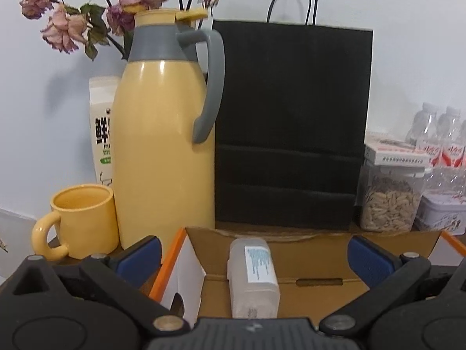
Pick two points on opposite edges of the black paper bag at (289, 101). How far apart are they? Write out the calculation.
Physical size ≈ 32.6 cm
Edges: (283, 226), (293, 23)
Apparent size = √((293 − 283)² + (226 − 23)²) = 203 px
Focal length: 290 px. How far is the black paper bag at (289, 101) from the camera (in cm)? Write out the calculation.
Distance = focal length × physical size ÷ apparent size = 290 × 32.6 ÷ 203 = 46.6 cm
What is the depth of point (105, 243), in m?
0.35
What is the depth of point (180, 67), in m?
0.31
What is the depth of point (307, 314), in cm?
28.1
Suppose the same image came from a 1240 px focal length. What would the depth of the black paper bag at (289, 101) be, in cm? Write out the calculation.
Distance = focal length × physical size ÷ apparent size = 1240 × 32.6 ÷ 203 = 199.1 cm
